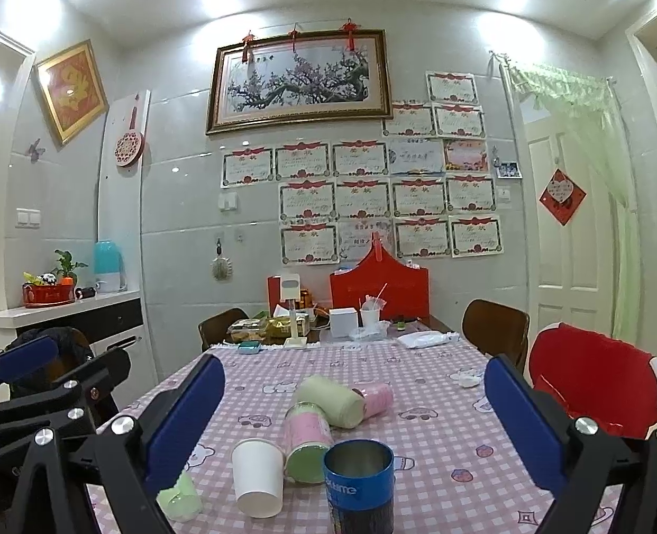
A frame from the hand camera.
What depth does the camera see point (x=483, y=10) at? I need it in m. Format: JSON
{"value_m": 1.429}
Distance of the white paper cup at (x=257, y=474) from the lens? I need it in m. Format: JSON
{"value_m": 0.314}
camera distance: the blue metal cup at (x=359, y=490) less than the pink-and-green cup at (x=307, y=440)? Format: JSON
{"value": true}
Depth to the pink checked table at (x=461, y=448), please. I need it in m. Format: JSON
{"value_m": 0.402}
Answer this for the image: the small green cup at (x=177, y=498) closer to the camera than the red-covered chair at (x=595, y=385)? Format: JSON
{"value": true}
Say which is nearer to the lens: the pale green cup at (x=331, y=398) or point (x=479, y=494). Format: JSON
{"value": "point (x=479, y=494)"}
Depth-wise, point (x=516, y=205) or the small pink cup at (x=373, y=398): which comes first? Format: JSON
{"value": "small pink cup at (x=373, y=398)"}
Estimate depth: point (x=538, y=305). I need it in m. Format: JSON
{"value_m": 1.486}
